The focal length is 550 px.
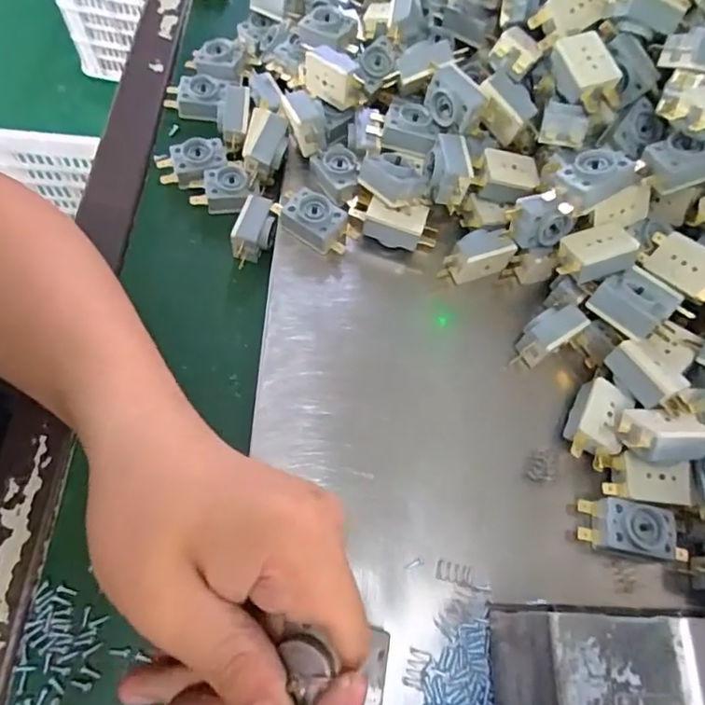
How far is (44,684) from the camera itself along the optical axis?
264 mm

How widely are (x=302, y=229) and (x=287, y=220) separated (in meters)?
0.01

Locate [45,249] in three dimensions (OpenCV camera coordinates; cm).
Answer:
(-15.9, -5.3, 28.3)

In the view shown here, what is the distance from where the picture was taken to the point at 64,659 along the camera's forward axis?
0.27 m

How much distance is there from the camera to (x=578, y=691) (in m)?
0.20

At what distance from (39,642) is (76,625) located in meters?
0.02

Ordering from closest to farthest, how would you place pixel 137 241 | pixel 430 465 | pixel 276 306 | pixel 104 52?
1. pixel 430 465
2. pixel 276 306
3. pixel 137 241
4. pixel 104 52

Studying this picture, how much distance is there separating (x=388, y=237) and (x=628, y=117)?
165 mm

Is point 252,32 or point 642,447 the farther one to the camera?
point 252,32

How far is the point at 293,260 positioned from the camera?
0.35 meters

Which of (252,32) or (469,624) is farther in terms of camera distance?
(252,32)

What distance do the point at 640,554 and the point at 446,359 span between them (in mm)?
146

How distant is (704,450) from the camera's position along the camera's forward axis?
0.943 feet

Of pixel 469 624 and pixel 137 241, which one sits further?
pixel 137 241

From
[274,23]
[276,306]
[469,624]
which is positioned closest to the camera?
[469,624]

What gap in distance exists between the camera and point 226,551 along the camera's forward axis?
17.1 centimetres

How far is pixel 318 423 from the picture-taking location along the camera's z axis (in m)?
0.31

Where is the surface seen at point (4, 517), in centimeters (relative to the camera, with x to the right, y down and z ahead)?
(-18.6, 8.8, 29.2)

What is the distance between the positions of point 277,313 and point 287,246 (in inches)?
1.93

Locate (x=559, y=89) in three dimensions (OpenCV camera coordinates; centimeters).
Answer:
(13.1, -16.7, 34.7)

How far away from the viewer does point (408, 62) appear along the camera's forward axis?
36.9cm

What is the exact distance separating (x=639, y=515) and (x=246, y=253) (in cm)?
28.1

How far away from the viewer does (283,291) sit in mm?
346
